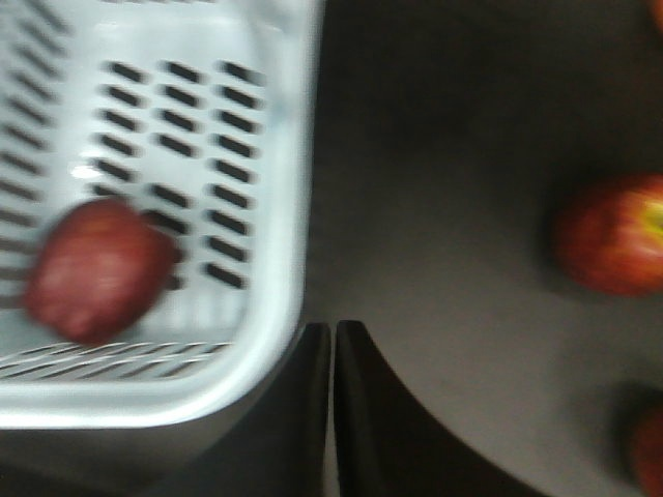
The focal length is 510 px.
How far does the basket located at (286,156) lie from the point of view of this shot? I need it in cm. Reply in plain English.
Estimated at 22.0 cm.
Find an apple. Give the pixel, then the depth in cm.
(97,269), 28.1 cm
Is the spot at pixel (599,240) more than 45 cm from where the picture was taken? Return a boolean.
false
